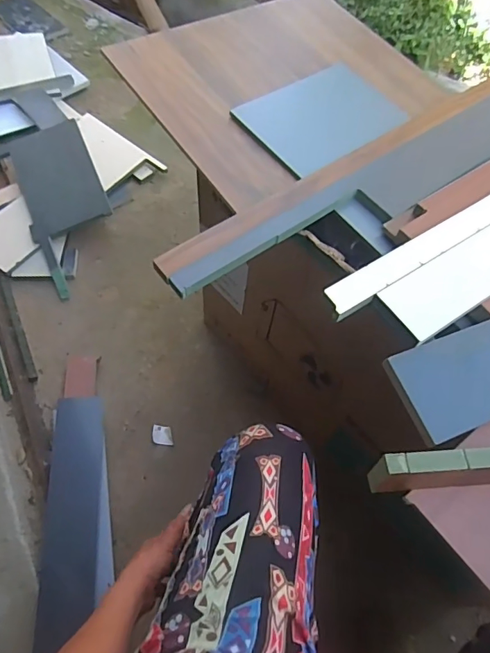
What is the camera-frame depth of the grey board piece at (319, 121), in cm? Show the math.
Edge pixels: (231, 111), (406, 117)
Physical size parallel to the image plane ≈ 26.9 cm
Size in the image = √((406 − 231)² + (117 − 111)²) = 175 px
Focal length ≈ 470 px
Distance = focal length × physical size / size in the image = 470 × 26.9 / 175 = 72.2 cm
